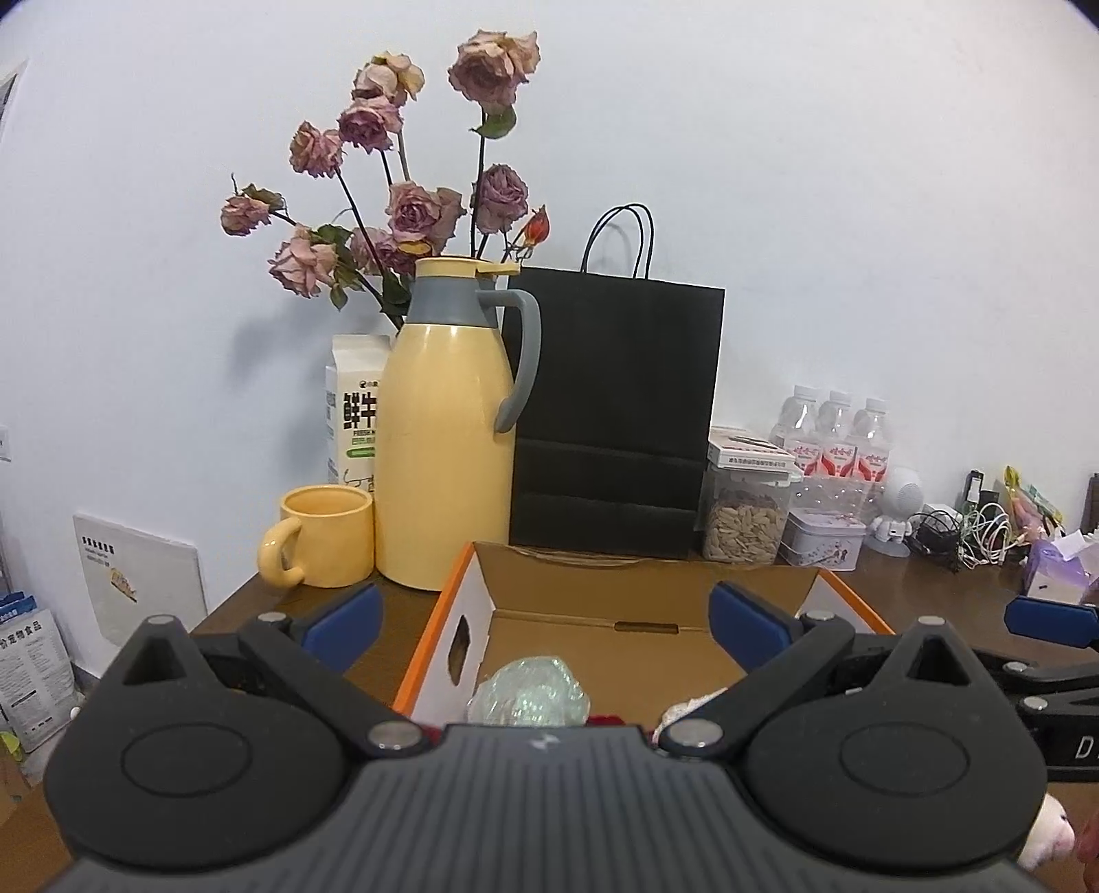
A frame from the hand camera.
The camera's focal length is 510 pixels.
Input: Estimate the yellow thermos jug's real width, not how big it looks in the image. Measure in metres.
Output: ~0.127 meters
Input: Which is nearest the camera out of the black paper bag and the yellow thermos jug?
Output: the yellow thermos jug
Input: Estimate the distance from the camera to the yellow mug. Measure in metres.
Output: ~0.436 meters
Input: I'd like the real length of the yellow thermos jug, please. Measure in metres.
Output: ~0.309 meters
